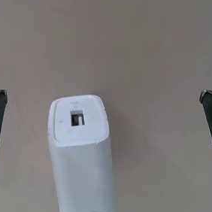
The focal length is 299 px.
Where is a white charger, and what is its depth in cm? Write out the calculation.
Pixel: (82, 174)
Edge pixels: (53, 170), (111, 164)
Size in pixels = sqrt((111 - 53)^2 + (170 - 164)^2) = 58 px
Physical size ≈ 2.1 cm
Distance from the camera = focal length * physical size / size in pixels = 299 * 2.1 / 58 = 10.8 cm
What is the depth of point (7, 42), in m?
0.128
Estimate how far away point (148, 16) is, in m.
0.126
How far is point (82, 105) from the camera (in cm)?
12.1
